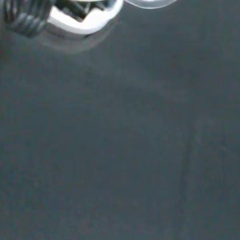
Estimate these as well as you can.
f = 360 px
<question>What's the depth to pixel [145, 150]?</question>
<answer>34.4 cm, roughly.</answer>
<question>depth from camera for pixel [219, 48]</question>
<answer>41.4 cm, roughly.</answer>
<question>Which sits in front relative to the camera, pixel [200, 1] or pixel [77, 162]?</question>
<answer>Pixel [77, 162] is nearer.</answer>
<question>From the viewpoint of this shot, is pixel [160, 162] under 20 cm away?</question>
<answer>No.</answer>
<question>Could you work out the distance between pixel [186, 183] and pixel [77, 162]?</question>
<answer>I'd say 11.3 cm.</answer>
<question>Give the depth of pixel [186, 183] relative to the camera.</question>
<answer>It's about 35.4 cm away.</answer>
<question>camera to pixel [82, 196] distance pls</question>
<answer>Somewhere near 31.0 cm.</answer>
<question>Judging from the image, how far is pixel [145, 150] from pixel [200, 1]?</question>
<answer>19.9 cm or so.</answer>
